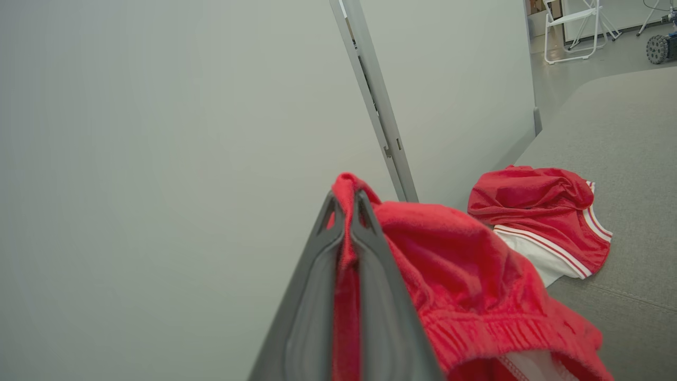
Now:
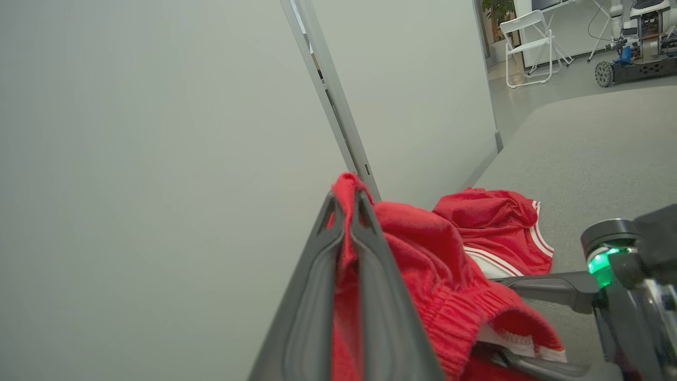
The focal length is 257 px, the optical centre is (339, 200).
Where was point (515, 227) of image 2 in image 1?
[567, 208]
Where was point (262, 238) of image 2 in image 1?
[290, 213]
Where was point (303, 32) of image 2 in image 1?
out of view
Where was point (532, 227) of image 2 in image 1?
[586, 210]
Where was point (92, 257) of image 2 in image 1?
[122, 226]
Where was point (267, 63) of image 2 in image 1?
[298, 25]
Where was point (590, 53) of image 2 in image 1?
[640, 26]
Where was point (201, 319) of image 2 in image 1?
[229, 291]
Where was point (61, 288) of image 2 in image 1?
[92, 255]
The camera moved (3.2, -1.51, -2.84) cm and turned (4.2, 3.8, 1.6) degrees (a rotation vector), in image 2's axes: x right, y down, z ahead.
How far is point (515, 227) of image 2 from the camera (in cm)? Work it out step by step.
Match in image 1: (567, 208)
Lens distortion: too large to triangulate
Depth ≈ 48.9 cm
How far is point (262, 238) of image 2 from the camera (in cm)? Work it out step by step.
Match in image 1: (290, 213)
Lens distortion: small
Without the rotation = (290, 213) rotated by (-4.2, -3.8, -1.6) degrees = (272, 234)
Disparity in x = 272 - 262 = 10 px
Pixels from centre = 272 - 339 = -67 px
Depth = (focal length × move right - pixels from centre × move ahead) / disparity = (257 × 3.2 - (-67) × (-2.84)) / 10 = (822.4 - 190.28) / 10 = 632.12 / 10 = 63.2 cm
